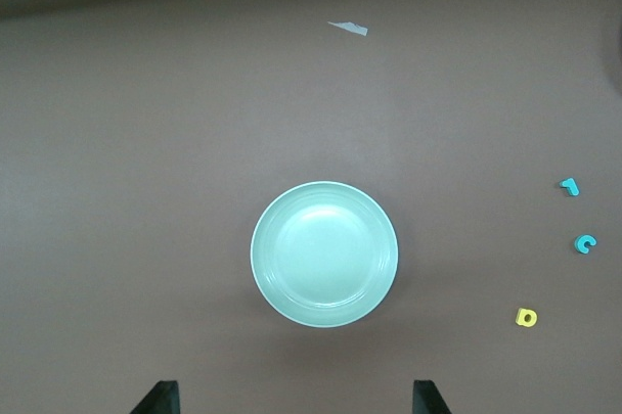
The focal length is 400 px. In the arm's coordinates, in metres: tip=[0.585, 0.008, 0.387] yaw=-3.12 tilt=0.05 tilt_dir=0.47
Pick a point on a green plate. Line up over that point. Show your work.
Green plate: pixel (324, 249)
Where the gripper would land: (327, 254)
Gap right in the picture ≈ -0.004 m
Gap up in the picture ≈ 0.006 m
Picture right, in the arm's axes = (cos(yaw), sin(yaw)) = (cos(-3.12), sin(-3.12)) = (-1.000, -0.022)
Picture up, in the arm's axes = (-sin(yaw), cos(yaw)) = (0.022, -1.000)
Move = gap right × picture right + gap up × picture up = -0.004 × (-1.000, -0.022) + 0.006 × (0.022, -1.000) = (0.004, -0.006) m
Target = tip + move = (0.585, 0.008) + (0.004, -0.006) = (0.589, 0.002) m
Length of the move = √(0.004² + (-0.006)²) = 0.007 m
Lined up before the move (within 0.02 m)? 0.007 < 0.02, so yes
